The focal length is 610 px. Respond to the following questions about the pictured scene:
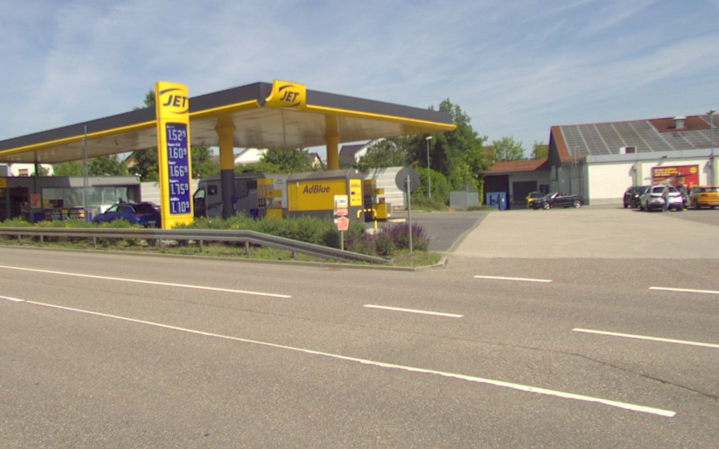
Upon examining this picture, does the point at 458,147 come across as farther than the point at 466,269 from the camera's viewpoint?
Yes

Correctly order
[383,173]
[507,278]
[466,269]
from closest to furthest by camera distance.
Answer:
[507,278], [466,269], [383,173]

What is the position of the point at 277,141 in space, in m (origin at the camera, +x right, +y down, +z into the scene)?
(-4.98, -4.88, 36.51)

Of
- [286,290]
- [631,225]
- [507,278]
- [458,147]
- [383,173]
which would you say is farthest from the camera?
[458,147]

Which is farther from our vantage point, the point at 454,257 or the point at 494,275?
the point at 454,257

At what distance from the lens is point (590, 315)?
26.8 ft

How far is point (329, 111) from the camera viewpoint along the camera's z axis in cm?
2653

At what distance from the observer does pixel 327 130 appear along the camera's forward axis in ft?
108

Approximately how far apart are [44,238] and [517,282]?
20.9 meters

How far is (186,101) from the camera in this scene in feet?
76.0

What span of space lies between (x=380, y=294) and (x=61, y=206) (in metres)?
40.0

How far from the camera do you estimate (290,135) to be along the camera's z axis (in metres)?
33.9

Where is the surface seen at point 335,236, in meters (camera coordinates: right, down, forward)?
(-0.65, 0.30, 16.13)

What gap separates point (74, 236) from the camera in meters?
22.1

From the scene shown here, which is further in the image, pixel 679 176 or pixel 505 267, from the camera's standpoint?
pixel 679 176

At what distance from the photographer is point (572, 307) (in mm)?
8646

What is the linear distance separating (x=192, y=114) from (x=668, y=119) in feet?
208

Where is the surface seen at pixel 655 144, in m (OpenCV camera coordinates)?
(28.94, -7.73, 63.93)

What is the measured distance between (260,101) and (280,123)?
5240 millimetres

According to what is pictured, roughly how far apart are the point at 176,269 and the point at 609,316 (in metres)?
10.5

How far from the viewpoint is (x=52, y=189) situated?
4270 cm

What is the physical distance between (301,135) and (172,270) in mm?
20227

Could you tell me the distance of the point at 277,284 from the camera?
1180cm
